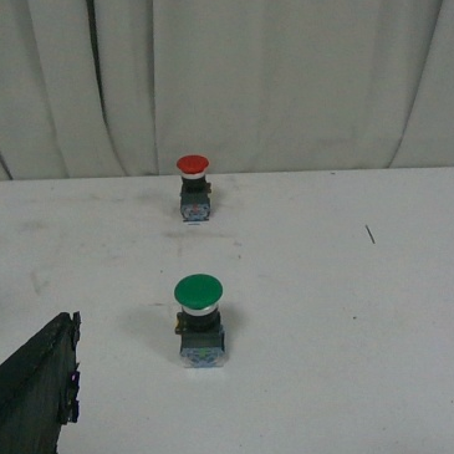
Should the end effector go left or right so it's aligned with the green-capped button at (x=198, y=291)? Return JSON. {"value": "left"}
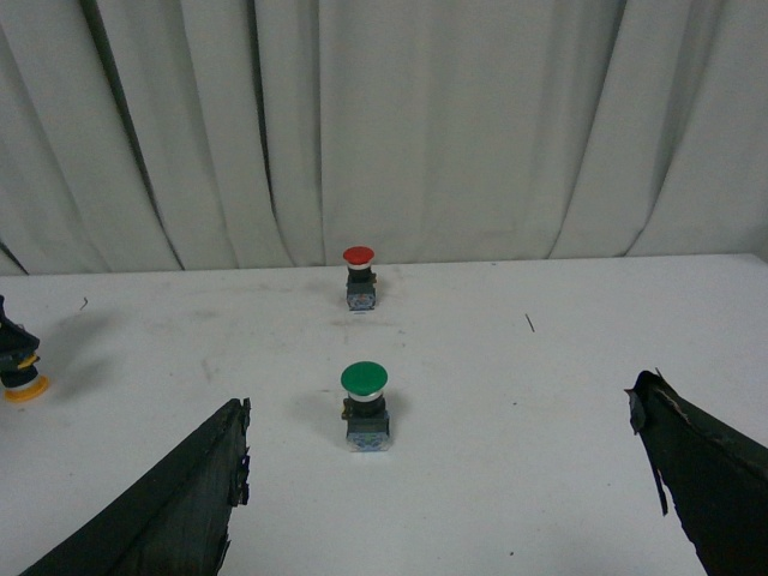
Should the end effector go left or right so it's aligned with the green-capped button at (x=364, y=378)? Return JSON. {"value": "left"}
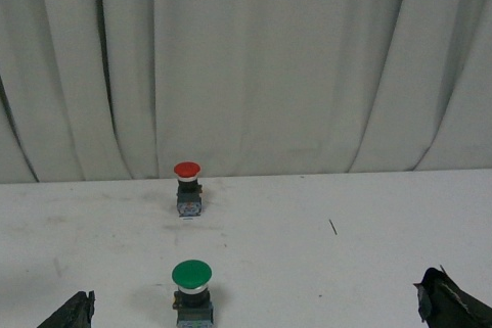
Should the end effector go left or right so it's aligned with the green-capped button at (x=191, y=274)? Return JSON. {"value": "left"}
